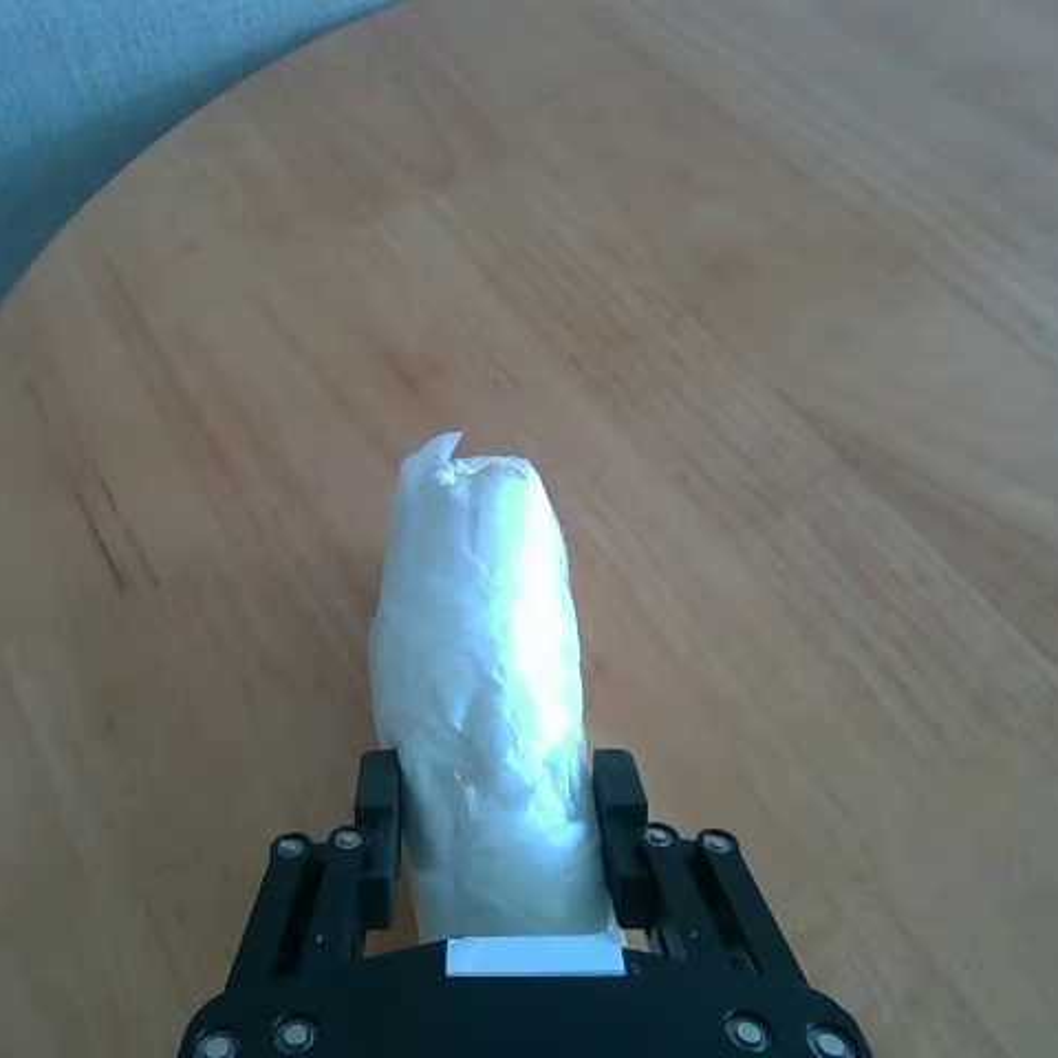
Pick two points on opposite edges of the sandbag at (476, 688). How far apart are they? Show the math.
Real size ≈ 4.1 cm
Edges: (374, 701), (579, 676)
Size in the image = √((579 − 374)² + (701 − 676)²) = 207 px
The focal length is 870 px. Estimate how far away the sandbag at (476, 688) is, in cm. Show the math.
Depth = focal length × real size ÷ size in the image = 870 × 4.1 ÷ 207 = 17.2 cm
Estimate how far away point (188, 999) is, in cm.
18.6
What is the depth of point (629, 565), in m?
0.234
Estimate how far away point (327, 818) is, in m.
0.204
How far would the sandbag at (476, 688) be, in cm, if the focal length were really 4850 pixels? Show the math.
Depth = focal length × real size ÷ size in the image = 4850 × 4.1 ÷ 207 = 96.1 cm
